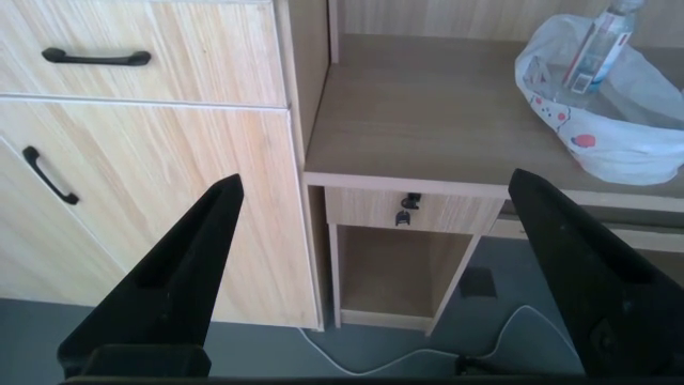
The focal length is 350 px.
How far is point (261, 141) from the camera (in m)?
0.49
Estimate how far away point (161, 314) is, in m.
0.08
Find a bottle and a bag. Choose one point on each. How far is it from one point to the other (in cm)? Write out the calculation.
Bottle: at (611, 30), depth ≈ 53.0 cm
Bag: at (627, 151), depth ≈ 48.7 cm
Offset in the image plane ≈ 19.4 cm
Depth offset = 53.0 - 48.7 = 4.3 cm
Straight-line distance = √(offset in the image plane² + depth offset²) = √(19.4² + 4.3²) = 19.9 cm
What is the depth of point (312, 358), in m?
1.03
